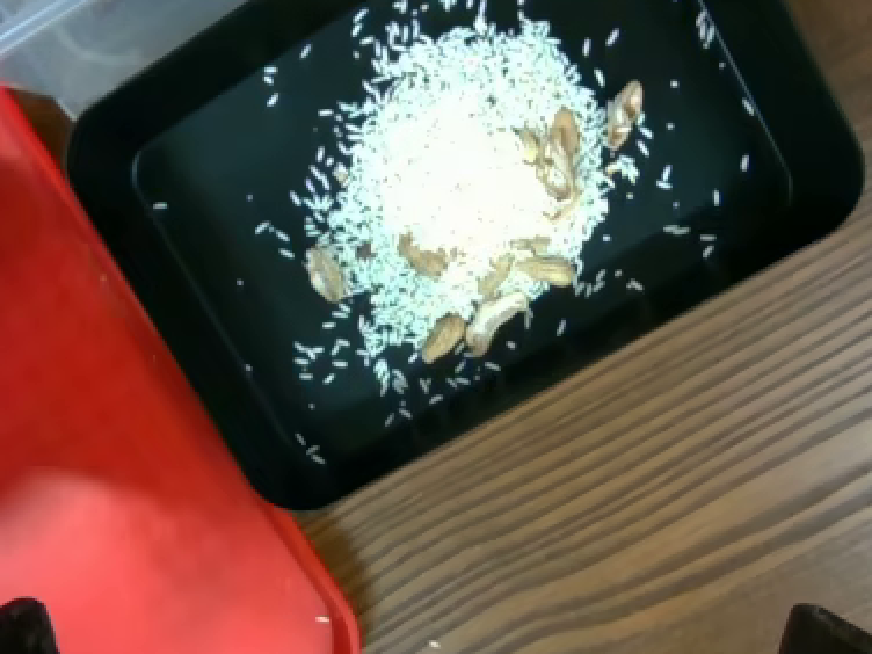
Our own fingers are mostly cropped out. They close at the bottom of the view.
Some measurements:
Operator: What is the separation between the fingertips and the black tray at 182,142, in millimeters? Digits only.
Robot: 291
